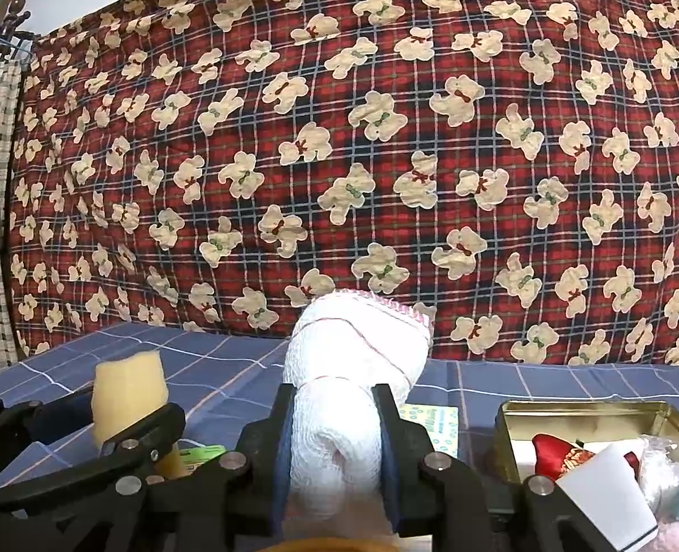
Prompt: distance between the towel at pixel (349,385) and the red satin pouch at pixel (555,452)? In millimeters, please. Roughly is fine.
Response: approximately 166 millimetres

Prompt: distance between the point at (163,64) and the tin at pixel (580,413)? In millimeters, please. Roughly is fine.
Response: approximately 800 millimetres

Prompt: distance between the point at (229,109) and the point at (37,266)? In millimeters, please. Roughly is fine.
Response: approximately 678 millimetres

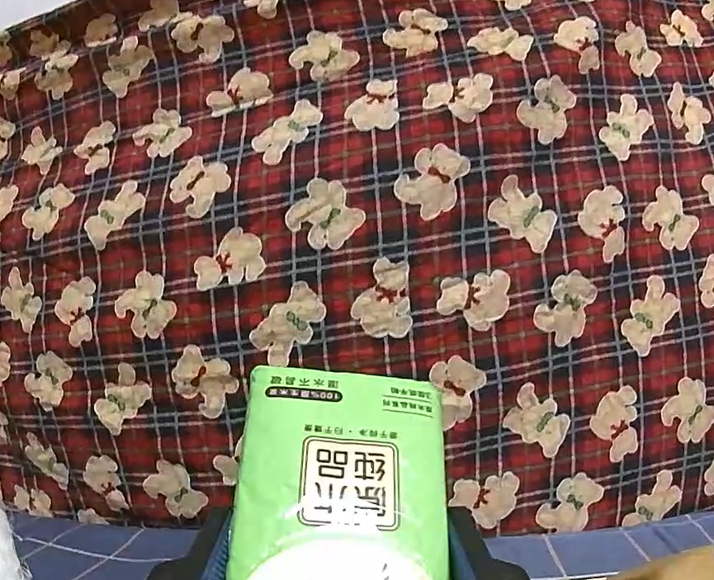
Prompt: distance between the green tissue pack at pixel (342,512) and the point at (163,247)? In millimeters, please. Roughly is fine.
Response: approximately 469 millimetres

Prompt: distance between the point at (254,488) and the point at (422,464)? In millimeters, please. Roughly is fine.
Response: approximately 38 millimetres

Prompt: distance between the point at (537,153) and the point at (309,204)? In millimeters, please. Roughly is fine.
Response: approximately 240 millimetres

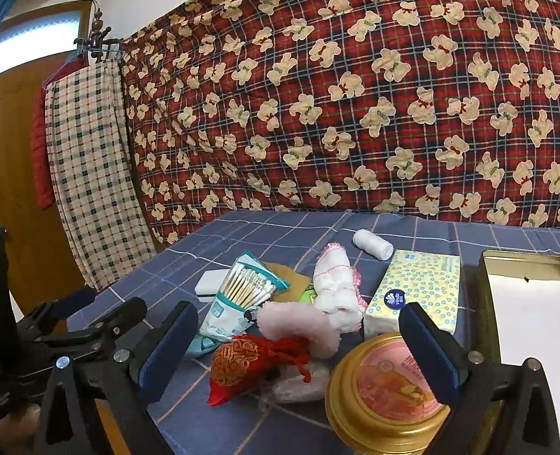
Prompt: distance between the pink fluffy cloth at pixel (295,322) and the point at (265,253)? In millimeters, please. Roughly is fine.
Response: approximately 268 millimetres

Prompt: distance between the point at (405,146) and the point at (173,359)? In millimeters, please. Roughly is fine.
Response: approximately 504 millimetres

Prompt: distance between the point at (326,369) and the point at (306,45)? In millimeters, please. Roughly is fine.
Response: approximately 581 millimetres

